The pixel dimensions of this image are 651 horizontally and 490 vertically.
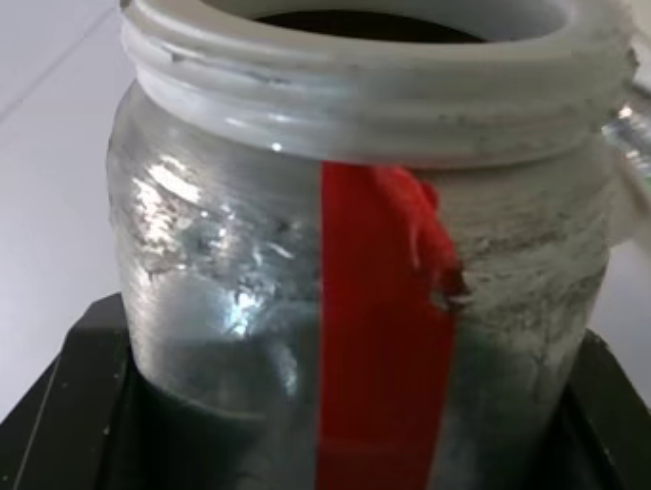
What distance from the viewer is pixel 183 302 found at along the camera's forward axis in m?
0.062

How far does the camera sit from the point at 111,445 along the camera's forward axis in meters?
0.063

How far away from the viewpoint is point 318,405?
61mm

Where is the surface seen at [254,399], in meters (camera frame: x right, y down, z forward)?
(-0.006, 0.013, 0.062)

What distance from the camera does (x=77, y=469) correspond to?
6.1cm

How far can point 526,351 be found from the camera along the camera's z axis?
63mm

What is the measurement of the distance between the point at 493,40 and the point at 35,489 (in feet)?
0.186

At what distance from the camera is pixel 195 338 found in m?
0.062

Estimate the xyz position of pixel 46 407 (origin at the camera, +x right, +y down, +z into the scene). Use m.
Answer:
(-0.026, 0.015, 0.067)

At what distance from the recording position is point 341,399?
6.1 centimetres

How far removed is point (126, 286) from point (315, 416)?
22 mm

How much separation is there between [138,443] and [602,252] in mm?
46

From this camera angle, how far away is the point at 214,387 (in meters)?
0.063

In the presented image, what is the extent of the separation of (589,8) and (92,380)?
2.21 inches

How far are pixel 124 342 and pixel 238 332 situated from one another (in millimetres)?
19

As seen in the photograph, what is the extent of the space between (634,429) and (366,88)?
0.134 ft

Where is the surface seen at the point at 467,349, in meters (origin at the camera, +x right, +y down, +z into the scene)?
(0.011, 0.008, 0.060)

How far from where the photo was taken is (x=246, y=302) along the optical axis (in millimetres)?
59
